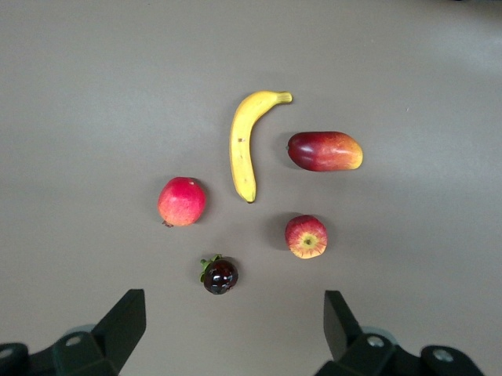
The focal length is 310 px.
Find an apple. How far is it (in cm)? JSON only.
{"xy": [306, 233], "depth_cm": 48.3}
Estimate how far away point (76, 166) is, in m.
0.531
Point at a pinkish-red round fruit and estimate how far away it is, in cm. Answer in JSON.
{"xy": [182, 199], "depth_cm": 47.4}
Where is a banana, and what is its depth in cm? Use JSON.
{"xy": [256, 105], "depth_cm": 48.4}
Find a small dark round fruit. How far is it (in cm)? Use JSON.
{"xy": [220, 273], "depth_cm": 51.1}
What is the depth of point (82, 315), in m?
0.571
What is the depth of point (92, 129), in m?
0.522
